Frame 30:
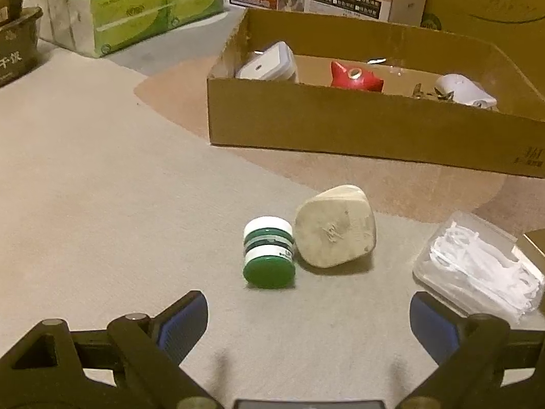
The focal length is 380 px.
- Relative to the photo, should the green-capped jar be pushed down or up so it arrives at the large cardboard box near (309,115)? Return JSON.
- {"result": "up"}
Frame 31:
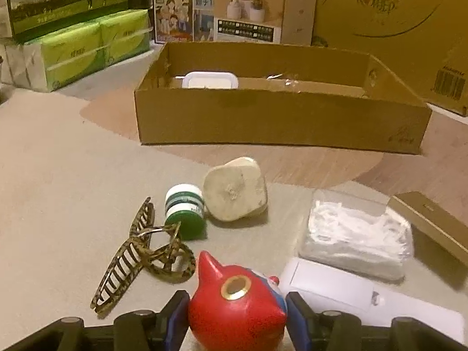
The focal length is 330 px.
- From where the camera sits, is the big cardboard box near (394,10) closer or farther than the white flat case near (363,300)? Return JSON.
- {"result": "farther"}
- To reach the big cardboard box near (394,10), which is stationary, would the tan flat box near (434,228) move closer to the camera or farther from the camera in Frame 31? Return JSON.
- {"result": "farther"}
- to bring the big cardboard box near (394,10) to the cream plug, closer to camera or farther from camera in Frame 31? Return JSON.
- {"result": "closer"}
